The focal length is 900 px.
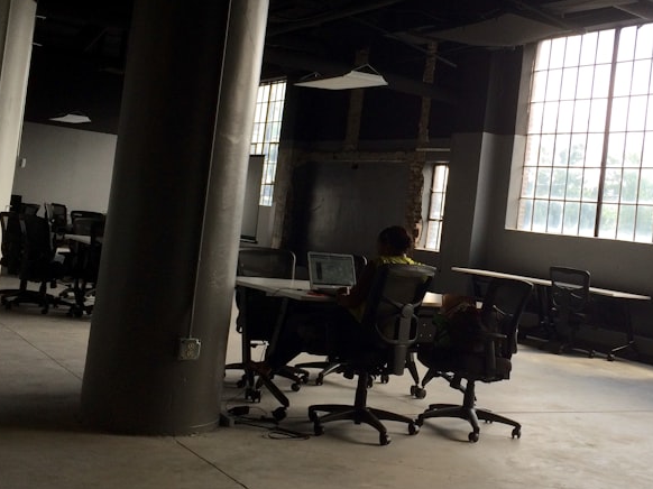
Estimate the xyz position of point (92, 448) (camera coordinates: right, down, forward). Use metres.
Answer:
(-1.11, 0.97, 4.55)

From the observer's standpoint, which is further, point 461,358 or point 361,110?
point 361,110

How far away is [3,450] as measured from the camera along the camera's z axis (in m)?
4.40

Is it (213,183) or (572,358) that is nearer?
(213,183)

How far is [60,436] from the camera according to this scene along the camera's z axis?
4.72 metres

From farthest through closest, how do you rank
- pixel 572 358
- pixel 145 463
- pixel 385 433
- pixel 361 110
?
pixel 361 110
pixel 572 358
pixel 385 433
pixel 145 463

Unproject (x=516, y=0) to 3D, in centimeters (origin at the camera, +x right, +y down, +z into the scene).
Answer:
(215, -277, 993)

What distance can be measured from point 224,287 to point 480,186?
872cm

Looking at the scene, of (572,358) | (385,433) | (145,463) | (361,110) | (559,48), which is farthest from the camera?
(361,110)

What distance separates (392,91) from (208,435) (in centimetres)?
1157

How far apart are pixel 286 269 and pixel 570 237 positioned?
611 cm

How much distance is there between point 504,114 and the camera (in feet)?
43.7

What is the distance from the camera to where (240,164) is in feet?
16.7

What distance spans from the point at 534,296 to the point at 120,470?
8292 millimetres

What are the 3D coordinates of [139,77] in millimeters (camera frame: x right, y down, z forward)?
(-1004, -903, 4939)

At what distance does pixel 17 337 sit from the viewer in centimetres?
768

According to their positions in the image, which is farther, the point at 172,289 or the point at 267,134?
the point at 267,134

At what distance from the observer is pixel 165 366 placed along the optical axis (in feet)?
16.1

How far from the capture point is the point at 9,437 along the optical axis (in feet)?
15.2

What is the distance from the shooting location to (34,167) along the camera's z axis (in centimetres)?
1932

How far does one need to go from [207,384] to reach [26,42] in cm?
611

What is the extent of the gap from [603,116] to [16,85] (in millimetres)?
7244

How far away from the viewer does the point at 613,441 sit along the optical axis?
5.81 m
